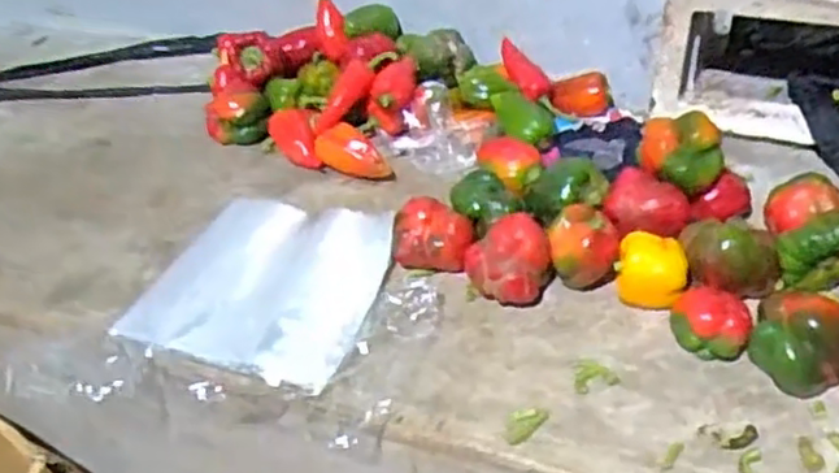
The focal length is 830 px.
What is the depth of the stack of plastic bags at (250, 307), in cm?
67.1
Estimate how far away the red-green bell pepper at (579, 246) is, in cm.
64.4
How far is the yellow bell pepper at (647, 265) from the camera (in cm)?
61.9
